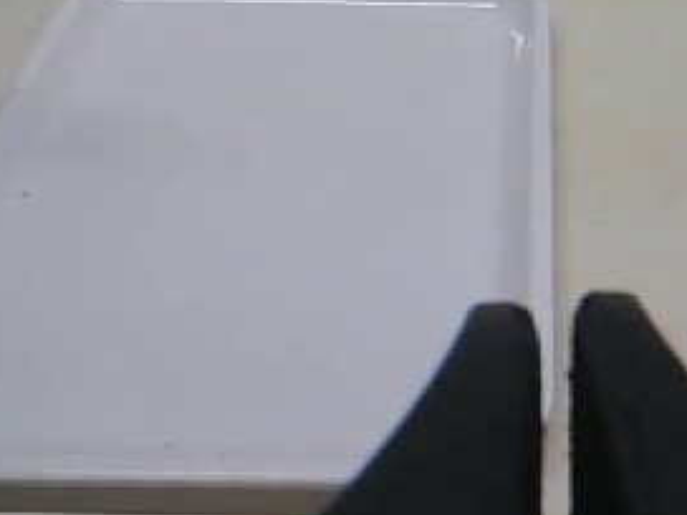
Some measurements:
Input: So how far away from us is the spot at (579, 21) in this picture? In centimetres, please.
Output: Roughly 51.9 cm from the viewpoint.
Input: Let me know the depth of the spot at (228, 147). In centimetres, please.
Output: Approximately 46.2 cm.
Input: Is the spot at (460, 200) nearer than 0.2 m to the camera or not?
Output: No
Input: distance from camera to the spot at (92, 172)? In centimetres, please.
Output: That's 45.4 cm.
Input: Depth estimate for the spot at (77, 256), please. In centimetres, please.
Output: Somewhere near 42.3 cm.
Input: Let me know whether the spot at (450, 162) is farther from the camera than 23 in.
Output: No
